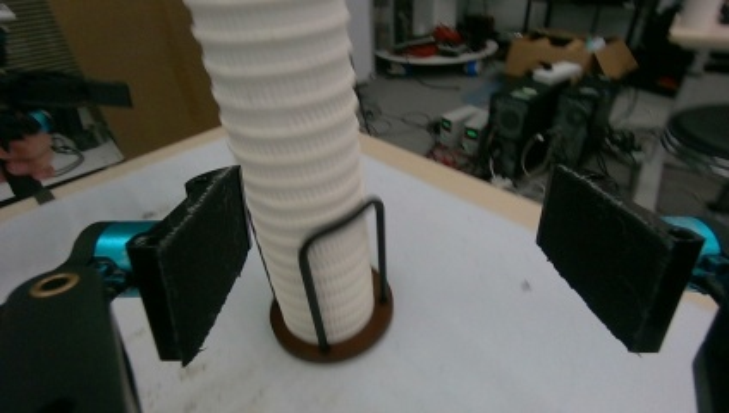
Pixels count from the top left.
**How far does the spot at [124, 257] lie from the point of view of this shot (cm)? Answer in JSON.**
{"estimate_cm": 7.7}

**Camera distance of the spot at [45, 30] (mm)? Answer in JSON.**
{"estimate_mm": 1949}

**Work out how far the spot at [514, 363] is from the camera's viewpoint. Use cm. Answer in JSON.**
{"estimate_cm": 28.0}

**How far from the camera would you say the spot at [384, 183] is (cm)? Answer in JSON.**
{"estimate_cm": 49.2}

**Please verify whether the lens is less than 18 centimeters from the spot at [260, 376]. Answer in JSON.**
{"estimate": false}

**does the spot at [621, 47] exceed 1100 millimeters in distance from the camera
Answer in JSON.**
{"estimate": true}

